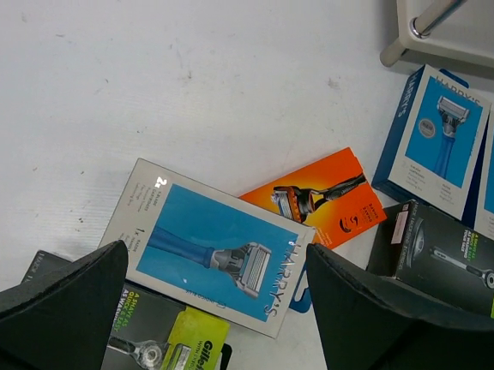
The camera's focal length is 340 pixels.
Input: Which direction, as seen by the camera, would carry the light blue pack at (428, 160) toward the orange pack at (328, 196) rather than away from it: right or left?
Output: left
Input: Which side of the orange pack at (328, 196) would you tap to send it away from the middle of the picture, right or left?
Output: left
